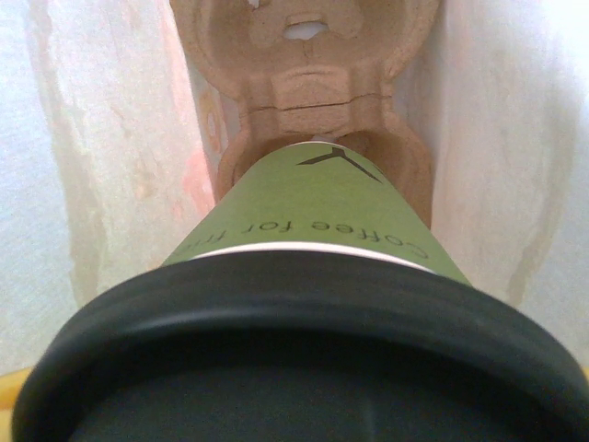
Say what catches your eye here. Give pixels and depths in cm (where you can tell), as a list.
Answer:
- black lid (304,358): 5.1 cm
- takeout coffee (312,198)

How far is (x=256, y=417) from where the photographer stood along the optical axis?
4.6cm

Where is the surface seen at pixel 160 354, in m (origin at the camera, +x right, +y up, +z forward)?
(-0.020, -0.020, 0.055)

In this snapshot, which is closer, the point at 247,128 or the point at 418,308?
the point at 418,308

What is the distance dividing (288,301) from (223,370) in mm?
14

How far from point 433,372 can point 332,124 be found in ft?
0.491

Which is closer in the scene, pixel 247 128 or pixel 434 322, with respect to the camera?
pixel 434 322

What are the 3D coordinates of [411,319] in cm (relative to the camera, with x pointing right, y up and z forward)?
(1.7, -1.4, 5.0)

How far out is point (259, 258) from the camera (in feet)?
0.189

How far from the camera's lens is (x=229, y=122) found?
18.2 centimetres

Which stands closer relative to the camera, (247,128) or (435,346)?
(435,346)

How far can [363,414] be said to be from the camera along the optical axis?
0.047 meters

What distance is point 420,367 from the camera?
5.3cm

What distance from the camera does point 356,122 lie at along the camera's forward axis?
0.184 m

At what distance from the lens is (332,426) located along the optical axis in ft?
0.147

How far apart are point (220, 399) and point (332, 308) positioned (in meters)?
0.020

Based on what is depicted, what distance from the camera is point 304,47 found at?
0.169 meters

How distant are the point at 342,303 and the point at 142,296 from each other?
30 mm
